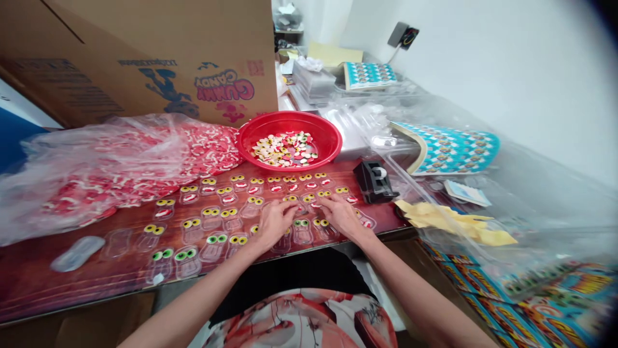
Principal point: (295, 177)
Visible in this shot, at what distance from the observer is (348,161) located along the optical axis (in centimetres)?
52.3

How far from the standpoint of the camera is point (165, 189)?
1.339ft

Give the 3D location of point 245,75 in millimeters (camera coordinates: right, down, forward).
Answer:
(-142, -390, 434)

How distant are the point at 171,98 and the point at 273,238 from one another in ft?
1.966

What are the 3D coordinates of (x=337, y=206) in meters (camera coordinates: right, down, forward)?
(0.091, 0.081, 0.325)

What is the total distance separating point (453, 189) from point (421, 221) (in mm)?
183

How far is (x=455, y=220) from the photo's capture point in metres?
0.340

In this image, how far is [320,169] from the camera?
0.501 meters

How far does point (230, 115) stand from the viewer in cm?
54.0

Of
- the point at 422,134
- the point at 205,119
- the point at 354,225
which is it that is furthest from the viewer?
the point at 205,119

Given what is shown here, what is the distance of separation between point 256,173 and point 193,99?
1.193 ft

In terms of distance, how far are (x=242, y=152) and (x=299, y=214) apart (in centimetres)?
27.3

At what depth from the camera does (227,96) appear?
1.583ft

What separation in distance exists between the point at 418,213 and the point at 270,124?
1.833ft

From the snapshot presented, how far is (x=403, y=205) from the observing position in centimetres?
41.8

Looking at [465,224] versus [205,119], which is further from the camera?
[205,119]

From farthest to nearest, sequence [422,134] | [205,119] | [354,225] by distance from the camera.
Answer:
[205,119], [422,134], [354,225]

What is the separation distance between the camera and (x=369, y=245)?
28.6 centimetres

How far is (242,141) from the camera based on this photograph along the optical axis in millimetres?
440

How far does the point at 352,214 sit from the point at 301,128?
1.424 feet

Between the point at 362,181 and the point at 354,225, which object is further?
the point at 362,181

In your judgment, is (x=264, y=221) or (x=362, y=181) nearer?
(x=264, y=221)

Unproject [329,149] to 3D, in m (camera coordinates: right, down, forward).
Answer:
(0.110, -0.123, 0.489)
